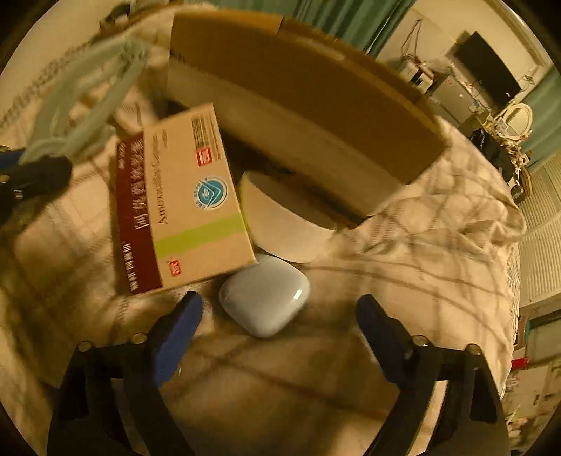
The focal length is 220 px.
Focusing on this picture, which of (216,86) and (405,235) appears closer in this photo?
(216,86)

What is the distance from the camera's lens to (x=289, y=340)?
109 mm

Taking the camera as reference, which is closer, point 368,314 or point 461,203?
point 368,314

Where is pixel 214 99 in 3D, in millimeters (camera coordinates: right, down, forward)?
(-48, -99, 131)

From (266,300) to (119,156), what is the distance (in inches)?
5.15

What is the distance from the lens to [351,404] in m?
0.071

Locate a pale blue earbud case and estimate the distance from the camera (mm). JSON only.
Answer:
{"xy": [266, 294], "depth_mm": 120}

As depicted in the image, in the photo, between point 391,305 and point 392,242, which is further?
point 392,242

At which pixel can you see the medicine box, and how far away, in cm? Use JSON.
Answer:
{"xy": [182, 200], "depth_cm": 10.2}

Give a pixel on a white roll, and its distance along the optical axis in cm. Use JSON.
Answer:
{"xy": [280, 218], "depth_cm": 12.6}

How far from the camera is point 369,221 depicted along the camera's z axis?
0.654ft

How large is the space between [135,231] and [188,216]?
33 millimetres

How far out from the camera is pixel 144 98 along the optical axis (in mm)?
139

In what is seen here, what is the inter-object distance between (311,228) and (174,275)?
8.4 centimetres

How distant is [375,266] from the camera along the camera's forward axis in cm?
14.7

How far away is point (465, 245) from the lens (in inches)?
6.58

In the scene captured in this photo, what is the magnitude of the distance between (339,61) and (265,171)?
10.1 centimetres

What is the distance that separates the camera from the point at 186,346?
8.1cm

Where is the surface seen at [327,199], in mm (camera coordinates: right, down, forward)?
(37, -28, 163)

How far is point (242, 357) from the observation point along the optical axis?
0.318 ft
